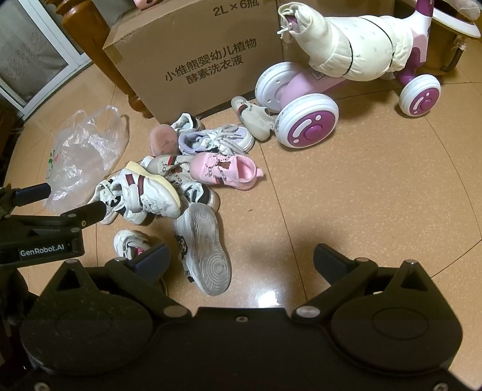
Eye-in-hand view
Operator: Which way could the overturned white sneaker slide in the image and risk hitting the pink ride-on toy, right or left?
Robot: right
Operator: From the camera's view, would pushing the pink ride-on toy on its left side make it slide toward the overturned white sneaker?
Robot: no
